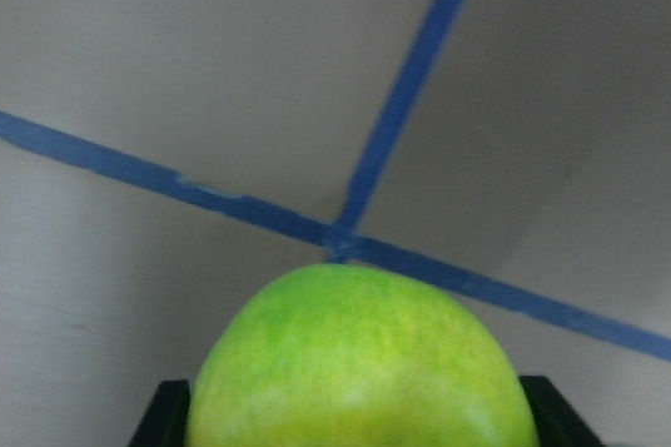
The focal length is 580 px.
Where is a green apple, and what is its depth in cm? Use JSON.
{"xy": [353, 375], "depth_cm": 12.5}
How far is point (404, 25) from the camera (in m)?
0.20
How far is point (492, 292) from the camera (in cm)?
22.8
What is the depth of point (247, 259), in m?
0.21
